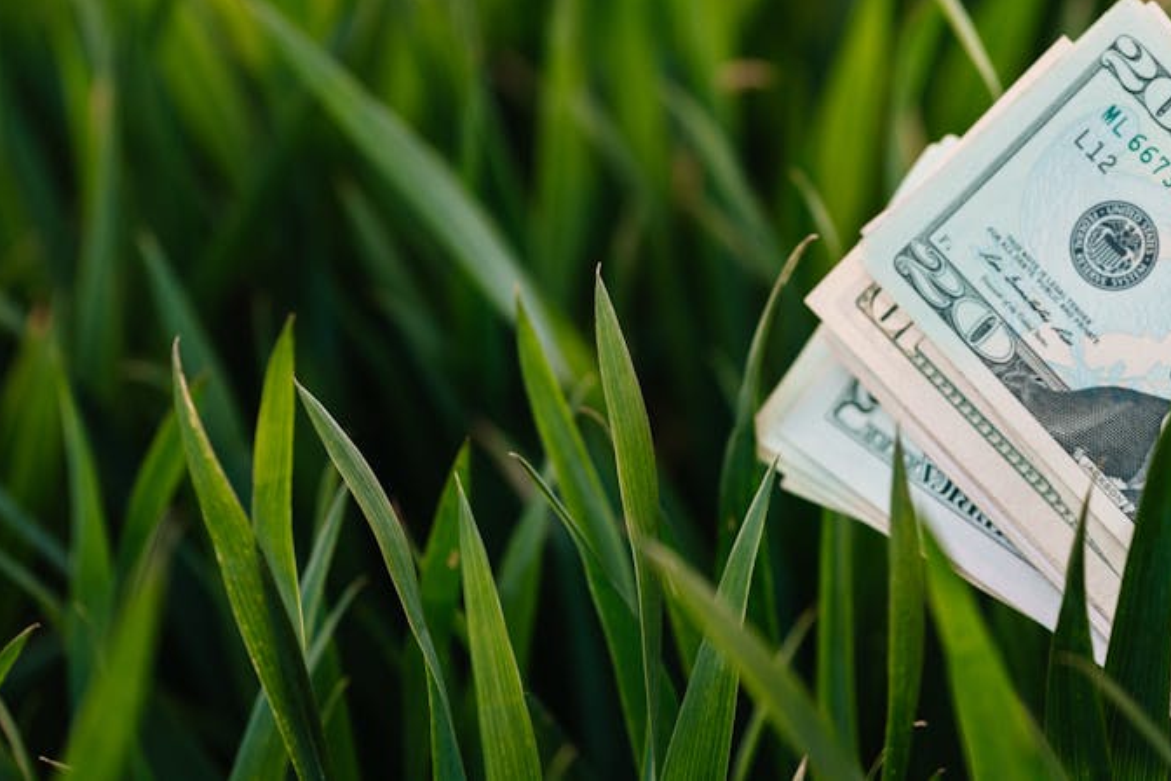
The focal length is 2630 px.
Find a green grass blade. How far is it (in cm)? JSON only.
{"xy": [636, 508], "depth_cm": 45.2}
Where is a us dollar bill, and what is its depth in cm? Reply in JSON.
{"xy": [856, 482], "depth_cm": 51.5}
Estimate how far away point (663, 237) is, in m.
0.650
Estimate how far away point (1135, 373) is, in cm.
52.4
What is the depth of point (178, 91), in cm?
69.8
